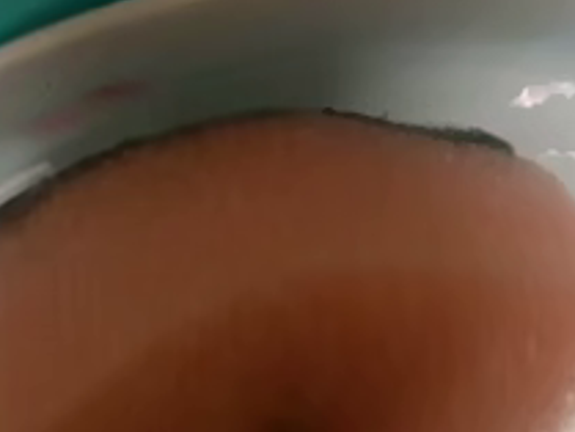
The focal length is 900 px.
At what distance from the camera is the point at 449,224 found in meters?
0.084

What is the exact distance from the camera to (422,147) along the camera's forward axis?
0.284 feet

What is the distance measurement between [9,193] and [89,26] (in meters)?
0.020

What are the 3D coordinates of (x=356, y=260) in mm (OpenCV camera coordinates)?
(6, 4, 82)

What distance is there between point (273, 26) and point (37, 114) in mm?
25

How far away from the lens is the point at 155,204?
0.085 meters

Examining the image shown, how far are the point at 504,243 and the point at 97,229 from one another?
0.128 ft

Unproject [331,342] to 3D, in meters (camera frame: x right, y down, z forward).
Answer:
(0.004, 0.011, 0.083)

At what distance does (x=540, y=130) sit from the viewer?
9.3cm

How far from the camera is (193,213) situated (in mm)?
83

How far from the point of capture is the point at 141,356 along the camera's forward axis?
0.082m

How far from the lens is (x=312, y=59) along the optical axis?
0.293 feet

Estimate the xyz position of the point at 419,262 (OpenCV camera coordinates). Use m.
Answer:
(0.012, 0.004, 0.083)

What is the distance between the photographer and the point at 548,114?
93 millimetres

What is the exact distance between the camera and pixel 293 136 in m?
0.086

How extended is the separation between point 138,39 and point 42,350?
0.031 metres

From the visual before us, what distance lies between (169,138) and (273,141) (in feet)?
0.036
